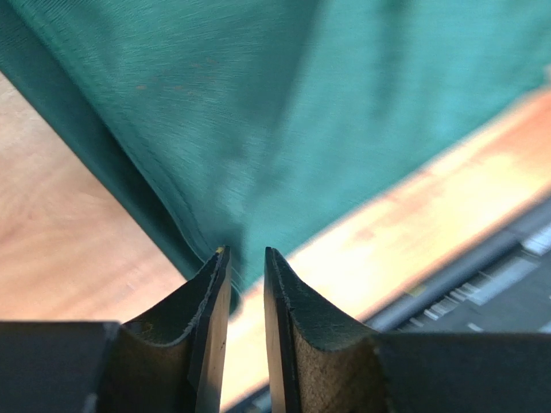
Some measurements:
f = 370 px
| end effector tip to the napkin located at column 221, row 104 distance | 6 cm. |
